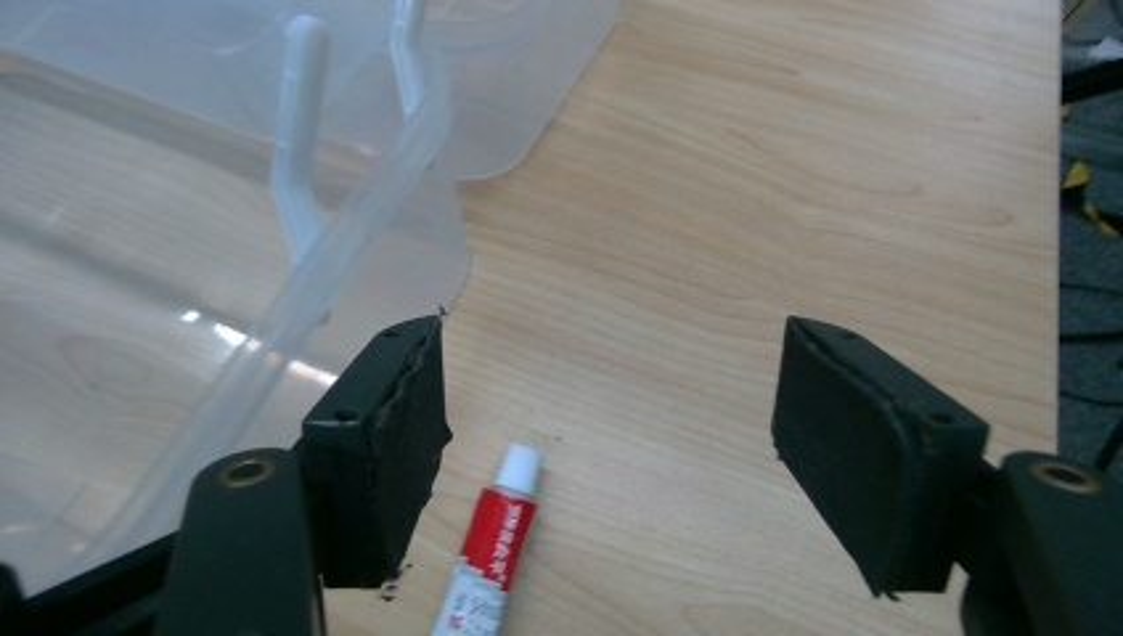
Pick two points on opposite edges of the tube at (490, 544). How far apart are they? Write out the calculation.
True size ≈ 1.8 cm
Opposite edges: (467, 536), (517, 553)
Size in the image = √((517 - 467)² + (553 - 536)²) = 53 px
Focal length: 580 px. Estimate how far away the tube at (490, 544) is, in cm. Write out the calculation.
Distance = focal length × true size / size in the image = 580 × 1.8 / 53 = 19.7 cm
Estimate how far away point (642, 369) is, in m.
0.242
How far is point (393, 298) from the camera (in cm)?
25.6
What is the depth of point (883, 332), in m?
0.251
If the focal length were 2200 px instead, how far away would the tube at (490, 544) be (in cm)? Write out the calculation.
Distance = focal length × true size / size in the image = 2200 × 1.8 / 53 = 74.7 cm
